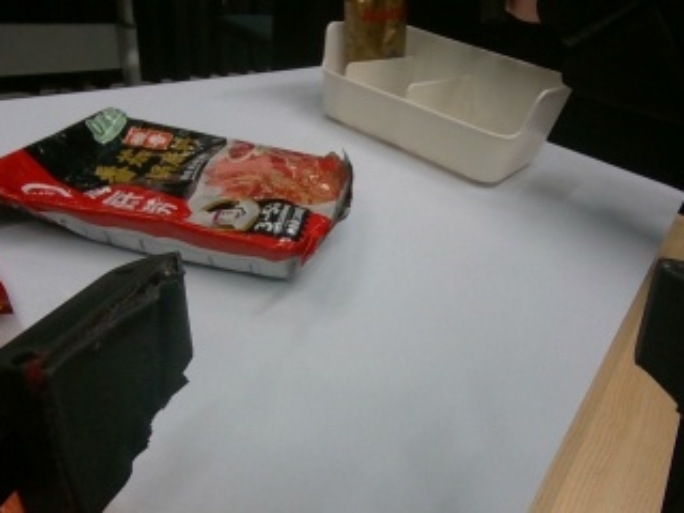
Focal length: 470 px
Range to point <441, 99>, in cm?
I'd say 48.2 cm.
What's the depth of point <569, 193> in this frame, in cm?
Estimated at 44.6 cm.
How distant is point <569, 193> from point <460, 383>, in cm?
30.2 cm or so.
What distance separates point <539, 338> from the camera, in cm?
26.3 cm from the camera.
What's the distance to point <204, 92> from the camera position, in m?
Depth: 0.517 m.
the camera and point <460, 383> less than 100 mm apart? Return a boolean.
False
